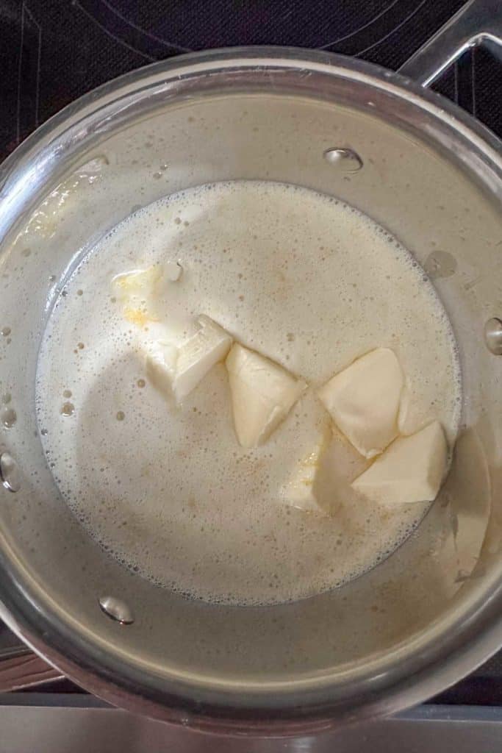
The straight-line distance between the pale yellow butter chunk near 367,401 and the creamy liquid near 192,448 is 7.4 cm.
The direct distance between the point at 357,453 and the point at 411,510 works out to 3.3 cm.
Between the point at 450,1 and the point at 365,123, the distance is 8.8 cm.
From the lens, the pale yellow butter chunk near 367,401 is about 45.0 cm away.
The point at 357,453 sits 45.5 cm from the camera.
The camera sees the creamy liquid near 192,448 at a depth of 45.8 cm.
